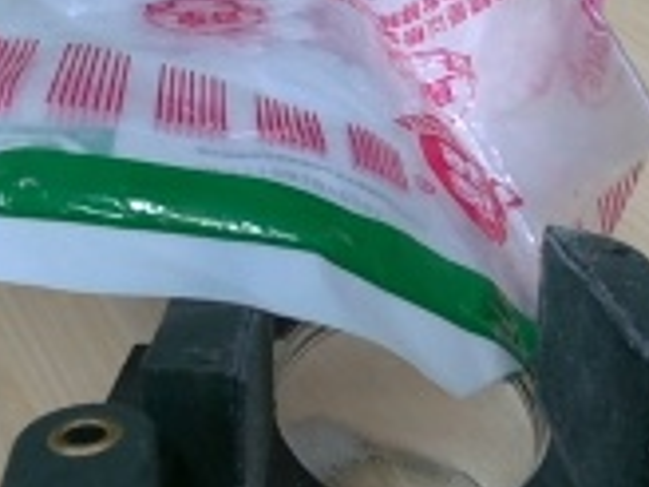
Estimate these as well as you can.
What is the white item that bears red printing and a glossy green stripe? A plastic bag
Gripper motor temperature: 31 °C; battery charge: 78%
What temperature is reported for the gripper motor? The gripper motor temperature is reported as 31 °C.
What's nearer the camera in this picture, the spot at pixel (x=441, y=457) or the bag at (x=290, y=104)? The bag at (x=290, y=104).
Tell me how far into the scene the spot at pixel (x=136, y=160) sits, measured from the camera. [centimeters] 11.1 centimetres.
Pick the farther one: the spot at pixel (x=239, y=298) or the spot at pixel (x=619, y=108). The spot at pixel (x=619, y=108).
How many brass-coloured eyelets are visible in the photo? One
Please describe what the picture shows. A white plastic bag with red printing and a green stripe lies close to the dark parts of a gripper, above a round, rimmed opening or object and a light wood-like surface.
